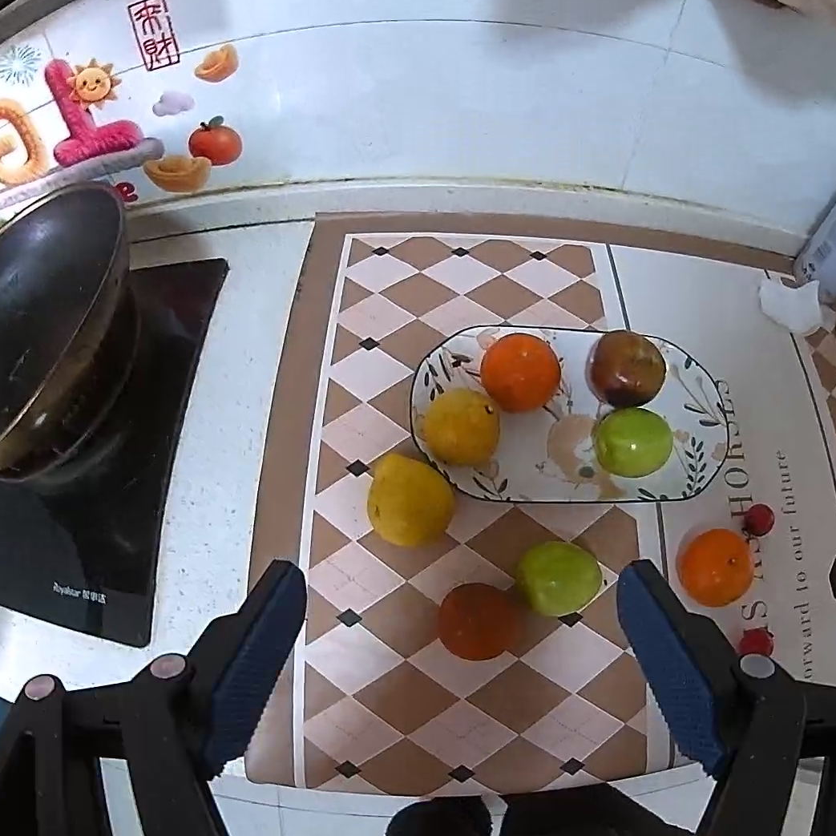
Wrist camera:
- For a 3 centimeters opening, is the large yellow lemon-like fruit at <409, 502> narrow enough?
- nope
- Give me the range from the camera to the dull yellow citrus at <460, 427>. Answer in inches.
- 13.5 inches
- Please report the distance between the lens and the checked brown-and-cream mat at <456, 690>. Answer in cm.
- 32.5 centimeters
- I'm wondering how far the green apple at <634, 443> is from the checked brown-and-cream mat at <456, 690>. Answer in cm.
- 22.5 centimeters
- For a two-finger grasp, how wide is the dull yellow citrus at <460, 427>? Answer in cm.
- 5.8 centimeters
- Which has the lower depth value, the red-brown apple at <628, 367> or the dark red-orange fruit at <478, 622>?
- the dark red-orange fruit
